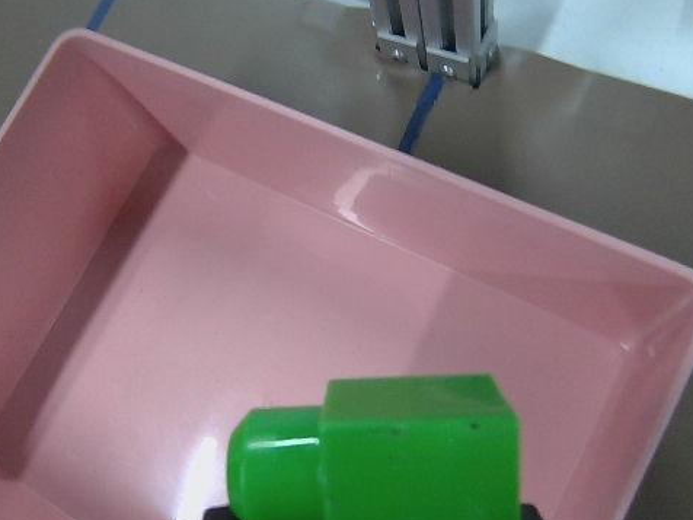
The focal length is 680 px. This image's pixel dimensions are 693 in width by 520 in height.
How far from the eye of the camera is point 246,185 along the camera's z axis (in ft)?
1.339

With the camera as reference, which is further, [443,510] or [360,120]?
[360,120]

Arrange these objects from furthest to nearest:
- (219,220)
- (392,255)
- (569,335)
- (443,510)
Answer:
(219,220)
(392,255)
(569,335)
(443,510)

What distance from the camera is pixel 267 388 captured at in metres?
0.364

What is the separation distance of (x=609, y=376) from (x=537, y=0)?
0.274 meters

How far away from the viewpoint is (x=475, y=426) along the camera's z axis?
136 mm

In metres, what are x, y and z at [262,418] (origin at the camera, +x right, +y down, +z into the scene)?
(-0.019, 0.036, 0.151)

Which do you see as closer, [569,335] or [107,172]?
[569,335]

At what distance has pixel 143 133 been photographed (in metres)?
0.398

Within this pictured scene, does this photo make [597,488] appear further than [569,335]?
No

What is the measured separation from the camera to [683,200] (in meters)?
0.368

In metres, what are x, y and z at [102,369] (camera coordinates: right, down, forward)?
(-0.141, 0.063, 0.384)

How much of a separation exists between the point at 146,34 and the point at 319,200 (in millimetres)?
195

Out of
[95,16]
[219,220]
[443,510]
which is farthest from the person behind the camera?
[95,16]

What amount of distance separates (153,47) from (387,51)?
0.169 meters

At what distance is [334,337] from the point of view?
14.52 inches

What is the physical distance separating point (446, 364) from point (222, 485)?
5.27 inches

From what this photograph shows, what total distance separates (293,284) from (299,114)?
120 millimetres

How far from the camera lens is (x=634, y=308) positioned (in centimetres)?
30.1

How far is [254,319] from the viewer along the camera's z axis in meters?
0.380

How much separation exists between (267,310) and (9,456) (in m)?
0.170

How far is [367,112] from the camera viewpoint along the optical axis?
0.415m

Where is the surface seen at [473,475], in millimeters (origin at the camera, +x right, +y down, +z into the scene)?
(26, 43, 136)
